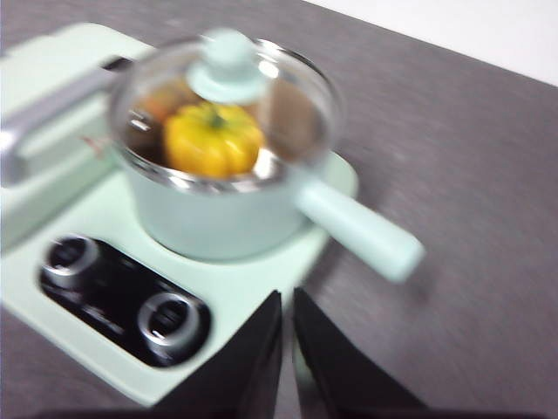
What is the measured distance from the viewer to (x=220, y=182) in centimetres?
22.3

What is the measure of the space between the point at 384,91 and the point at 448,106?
8.8cm

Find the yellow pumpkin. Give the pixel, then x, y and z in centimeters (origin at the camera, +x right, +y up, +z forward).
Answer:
[213,138], at (-5.6, 5.4, 30.1)

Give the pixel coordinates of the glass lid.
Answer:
(229,95)

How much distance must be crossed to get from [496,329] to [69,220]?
359 mm

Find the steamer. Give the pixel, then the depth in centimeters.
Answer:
(218, 218), 24.8 centimeters

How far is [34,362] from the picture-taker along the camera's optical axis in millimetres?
288

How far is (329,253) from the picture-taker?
371 mm

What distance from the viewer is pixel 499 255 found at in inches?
15.17

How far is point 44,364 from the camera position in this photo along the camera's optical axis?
11.32 inches

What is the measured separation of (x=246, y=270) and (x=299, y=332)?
0.195m

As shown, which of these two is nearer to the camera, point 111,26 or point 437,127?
point 437,127

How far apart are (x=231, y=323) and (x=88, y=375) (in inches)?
4.63

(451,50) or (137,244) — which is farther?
(451,50)

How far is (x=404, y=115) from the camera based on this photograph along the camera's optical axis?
0.514 metres

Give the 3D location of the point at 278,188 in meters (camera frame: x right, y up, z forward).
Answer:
(-0.004, 0.012, 0.239)

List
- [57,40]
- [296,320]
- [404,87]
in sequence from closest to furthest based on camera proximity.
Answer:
1. [296,320]
2. [57,40]
3. [404,87]

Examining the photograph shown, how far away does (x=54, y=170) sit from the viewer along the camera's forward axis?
291 mm

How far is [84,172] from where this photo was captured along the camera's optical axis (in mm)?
309

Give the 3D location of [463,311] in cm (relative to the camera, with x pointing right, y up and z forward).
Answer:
(15.5, -9.0, 34.5)
